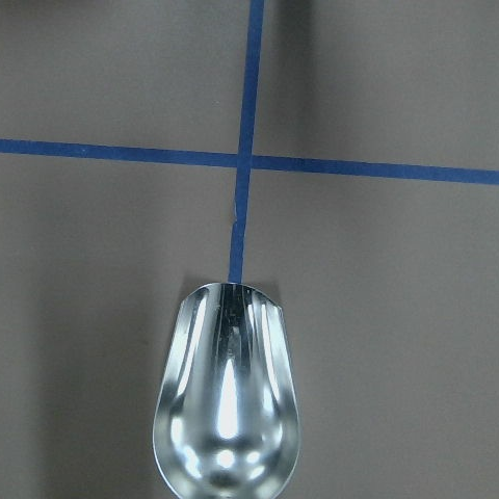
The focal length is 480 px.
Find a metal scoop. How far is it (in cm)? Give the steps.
Position in the image: (227, 426)
Edge pixels: (160, 390), (293, 390)
Size in the image = 293 - 160 = 133 px
Real size ~ 9.3 cm
Distance from the camera = focal length * real size / size in the image = 480 * 9.3 / 133 = 33.6 cm
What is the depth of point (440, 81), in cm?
34.4
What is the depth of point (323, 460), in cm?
35.5
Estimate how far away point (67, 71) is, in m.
0.356
